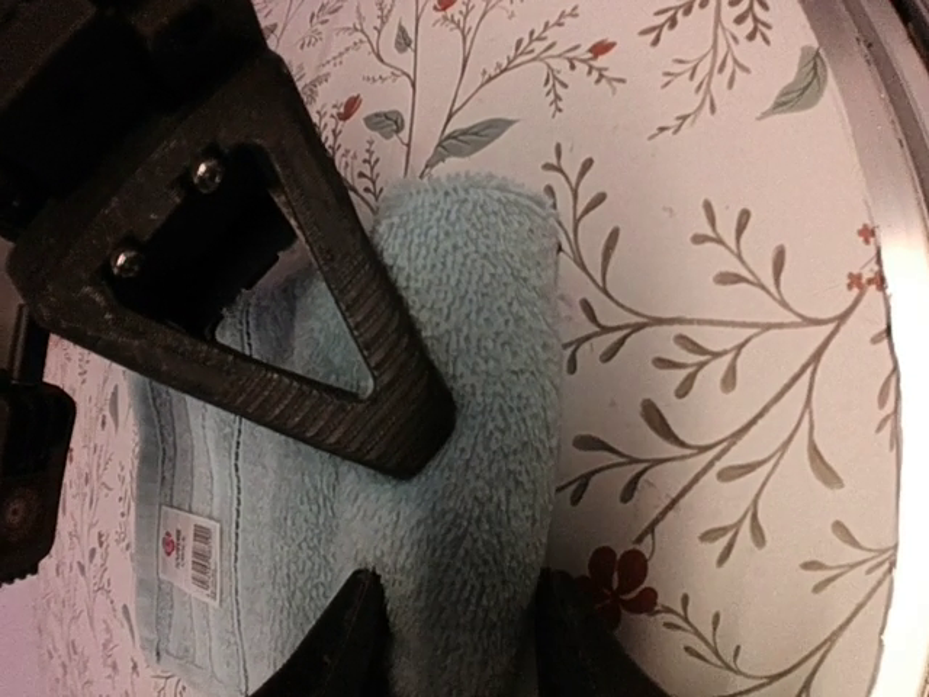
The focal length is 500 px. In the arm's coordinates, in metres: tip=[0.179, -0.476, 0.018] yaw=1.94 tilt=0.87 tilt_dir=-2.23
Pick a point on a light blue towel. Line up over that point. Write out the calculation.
Light blue towel: at (453, 536)
Spot straight below the gripper: (461, 591)
Gap right in the picture ≈ 0.010 m
Gap up in the picture ≈ 0.014 m
Picture right, in the arm's axes = (cos(yaw), sin(yaw)) = (cos(1.94), sin(1.94)) = (-0.361, 0.933)
Picture up, in the arm's axes = (-sin(yaw), cos(yaw)) = (-0.933, -0.361)
Move = gap right × picture right + gap up × picture up = 0.010 × (-0.361, 0.933) + 0.014 × (-0.933, -0.361) = (-0.017, 0.004) m
Target = tip + move = (0.179, -0.476) + (-0.017, 0.004) = (0.162, -0.472) m
Length of the move = √((-0.017)² + 0.004²) = 0.017 m
Lined up already (within 0.02 m)? 0.017 < 0.02, so yes
